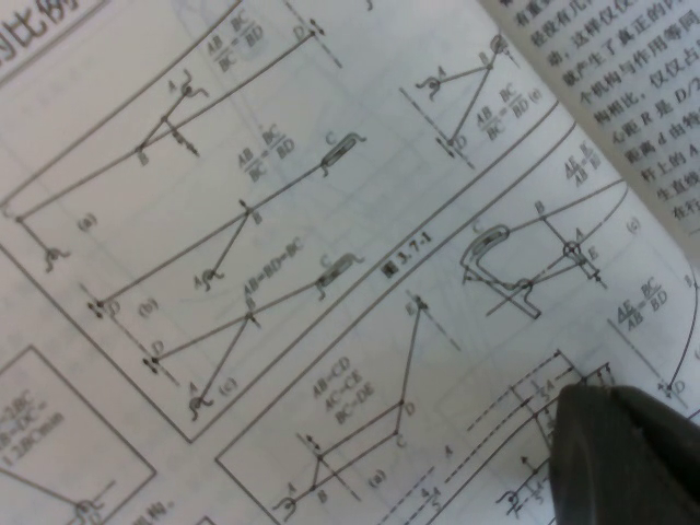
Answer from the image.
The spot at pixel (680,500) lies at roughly 7.7 cm from the camera.
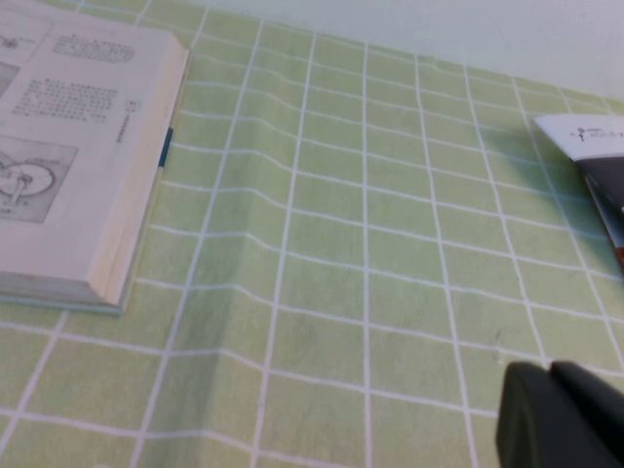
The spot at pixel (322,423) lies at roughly 25.3 cm from the camera.
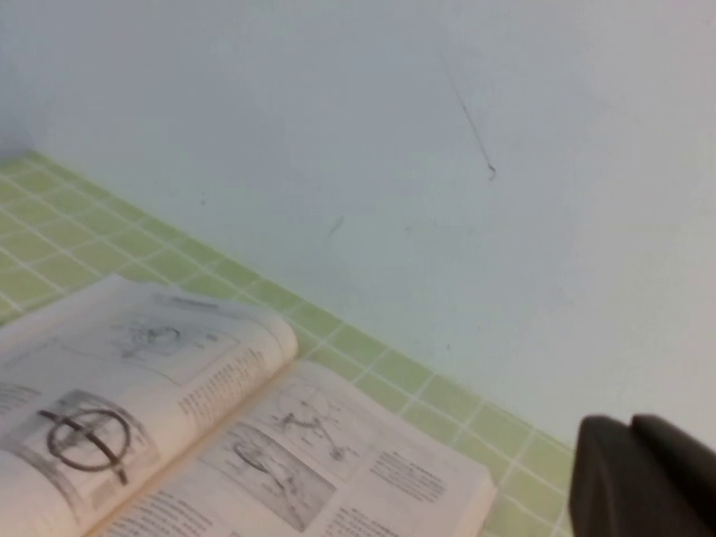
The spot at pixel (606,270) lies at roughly 48.2 cm from the camera.
